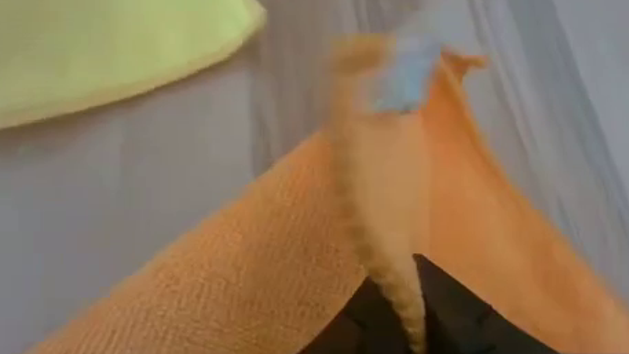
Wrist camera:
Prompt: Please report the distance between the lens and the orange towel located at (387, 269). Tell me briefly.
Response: The orange towel located at (387, 269) sits about 95 mm away.

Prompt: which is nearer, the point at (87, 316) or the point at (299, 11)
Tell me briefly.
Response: The nearer one is the point at (87, 316).

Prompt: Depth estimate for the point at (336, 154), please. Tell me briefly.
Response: About 143 mm.

